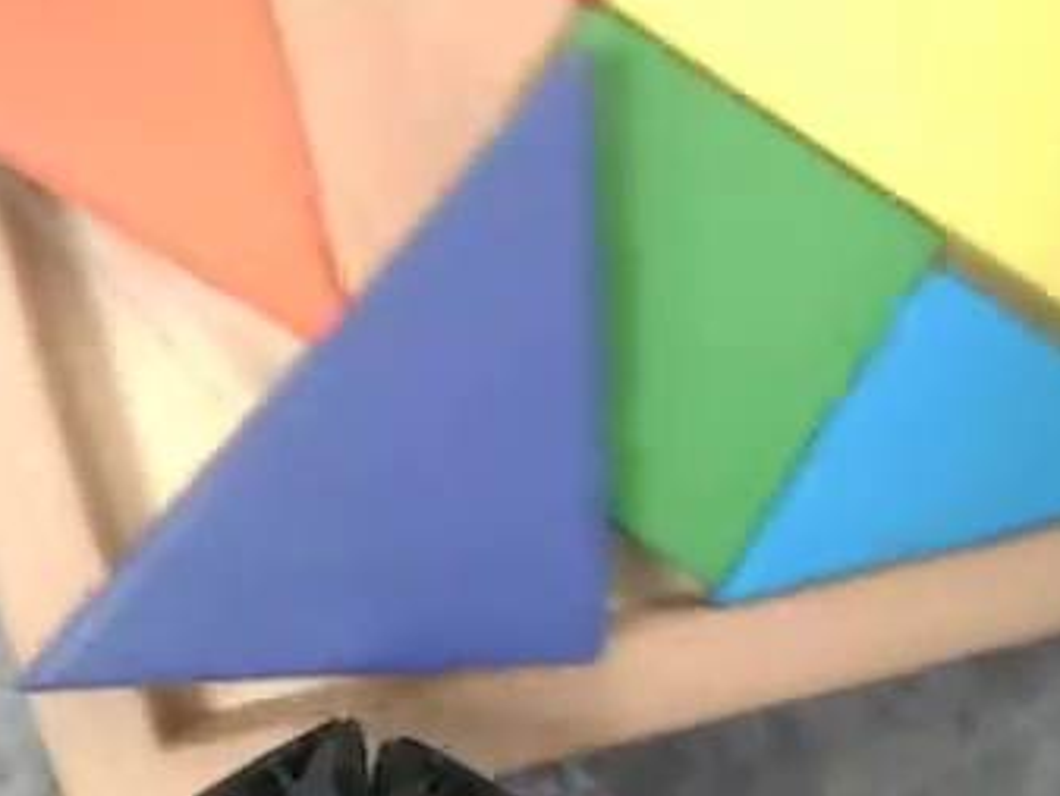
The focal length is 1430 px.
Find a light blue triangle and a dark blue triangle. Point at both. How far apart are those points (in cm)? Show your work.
Light blue triangle: at (979, 435), depth ≈ 12.9 cm
Dark blue triangle: at (397, 517), depth ≈ 12.3 cm
Offset in the image plane ≈ 5.3 cm
Depth offset = 12.9 - 12.3 = 0.6 cm
Distance = √(offset in the image plane² + depth offset²) = √(5.3² + 0.6²) = 5.3 cm
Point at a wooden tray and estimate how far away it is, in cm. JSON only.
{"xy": [26, 319], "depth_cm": 12.2}
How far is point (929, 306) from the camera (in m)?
0.13
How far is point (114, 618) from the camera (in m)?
0.12
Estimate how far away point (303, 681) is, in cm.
13.5
